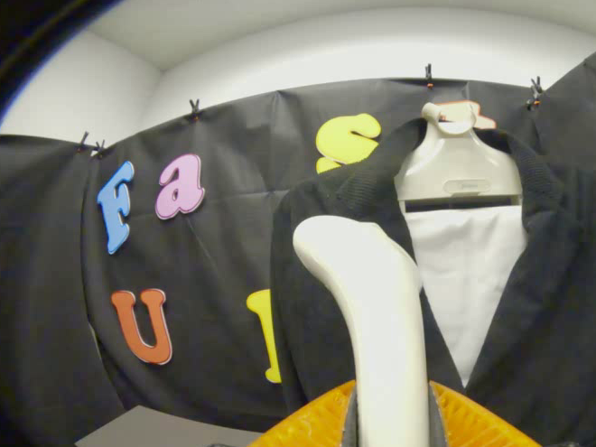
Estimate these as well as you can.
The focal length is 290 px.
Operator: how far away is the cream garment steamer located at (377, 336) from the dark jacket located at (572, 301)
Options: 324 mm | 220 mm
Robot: 220 mm
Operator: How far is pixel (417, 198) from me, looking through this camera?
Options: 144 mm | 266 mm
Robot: 266 mm
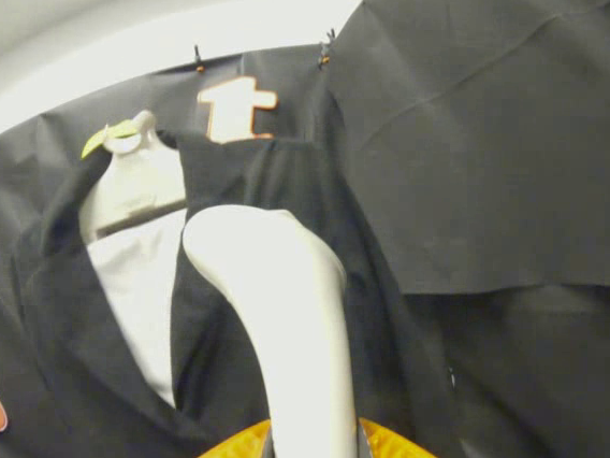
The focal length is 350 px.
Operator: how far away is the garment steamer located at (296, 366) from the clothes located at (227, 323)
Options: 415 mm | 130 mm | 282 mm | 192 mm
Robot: 192 mm
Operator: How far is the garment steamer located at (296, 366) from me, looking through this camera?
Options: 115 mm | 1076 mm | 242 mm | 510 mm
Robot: 115 mm
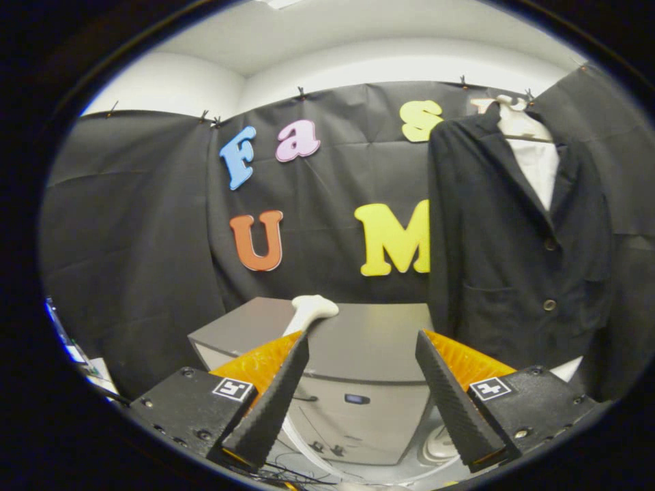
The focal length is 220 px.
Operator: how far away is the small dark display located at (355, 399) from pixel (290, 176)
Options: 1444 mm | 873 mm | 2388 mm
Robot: 873 mm
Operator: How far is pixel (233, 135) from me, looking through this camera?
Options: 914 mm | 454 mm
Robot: 914 mm
